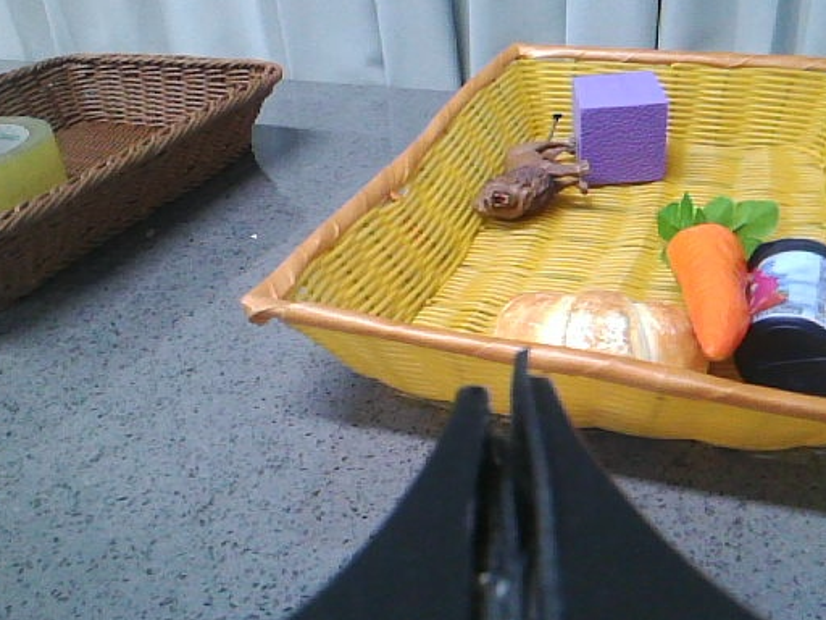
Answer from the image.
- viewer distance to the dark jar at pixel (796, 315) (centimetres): 34
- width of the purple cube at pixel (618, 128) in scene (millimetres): 64
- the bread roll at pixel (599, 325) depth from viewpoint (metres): 0.33
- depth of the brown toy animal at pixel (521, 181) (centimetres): 52
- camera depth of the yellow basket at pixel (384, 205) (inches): 18
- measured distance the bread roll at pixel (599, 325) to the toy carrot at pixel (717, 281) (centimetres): 6
